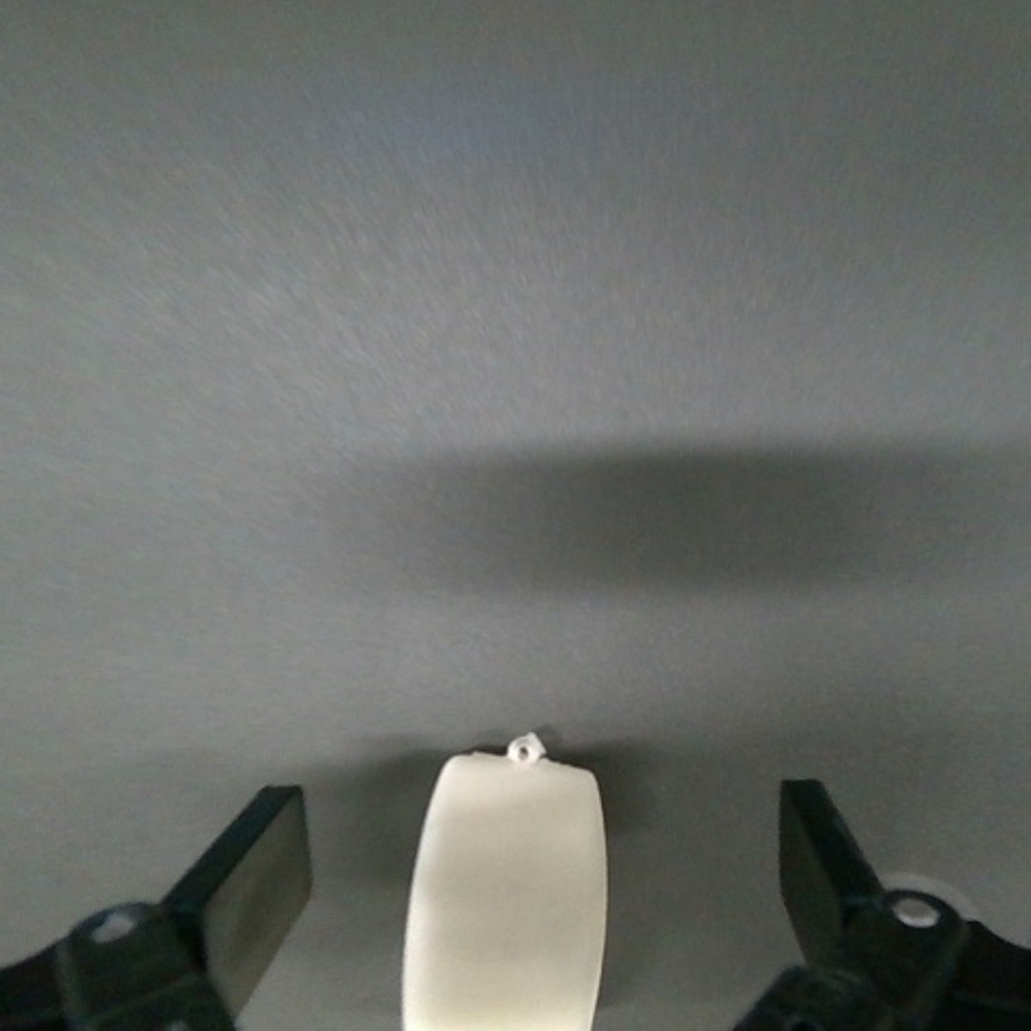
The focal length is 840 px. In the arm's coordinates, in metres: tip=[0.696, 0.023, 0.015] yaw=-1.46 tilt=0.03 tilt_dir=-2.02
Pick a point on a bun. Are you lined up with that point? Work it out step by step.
Bun: pixel (512, 901)
Spot straight below the gripper: (547, 839)
Error right in the image ≈ -0.007 m
Error up in the image ≈ -0.005 m
Image right, in the arm's axes = (cos(yaw), sin(yaw)) = (cos(-1.46), sin(-1.46)) = (0.111, -0.994)
Image up, in the arm's axes = (-sin(yaw), cos(yaw)) = (0.994, 0.111)
Move = error right × image right + error up × image up = -0.007 × (0.111, -0.994) + (-0.005) × (0.994, 0.111) = (-0.006, 0.006) m
Target = tip + move = (0.696, 0.023) + (-0.006, 0.006) = (0.690, 0.029) m
Length of the move = √((-0.006)² + 0.006²) = 0.008 m
Lined up (within 0.02 m)? 0.008 < 0.02, so yes
